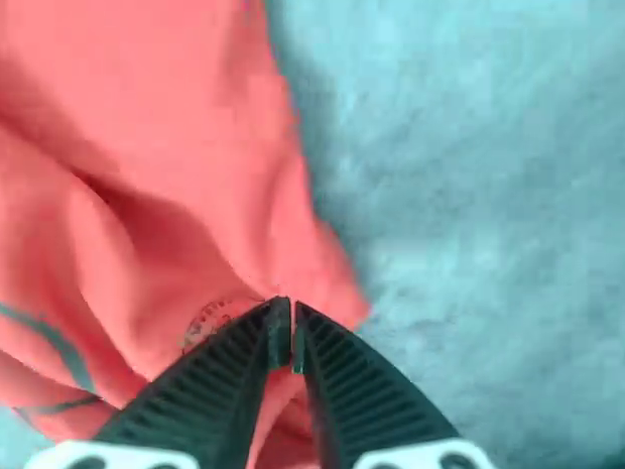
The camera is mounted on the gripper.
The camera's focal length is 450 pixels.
Q: Can you tell how far the surface at (x=448, y=327) is from the camera? Answer in a sentence.
A: In camera coordinates, the surface at (x=448, y=327) has a depth of 17 cm.
Q: Any idea how far the surface at (x=434, y=431) is from the surface at (x=612, y=348)? Answer in a sentence.
A: The real-world distance between the surface at (x=434, y=431) and the surface at (x=612, y=348) is approximately 12 cm.
Q: How far off is the surface at (x=520, y=204) from whoever took this picture? Tell me briefly.
A: The depth of the surface at (x=520, y=204) is 14 cm.
Q: In this image, which is closer: the surface at (x=612, y=348) or the surface at (x=265, y=74)? Answer in a sentence.
A: Comparing how far the surface at (x=612, y=348) and the surface at (x=265, y=74) are from the camera, the nearer is the surface at (x=265, y=74).
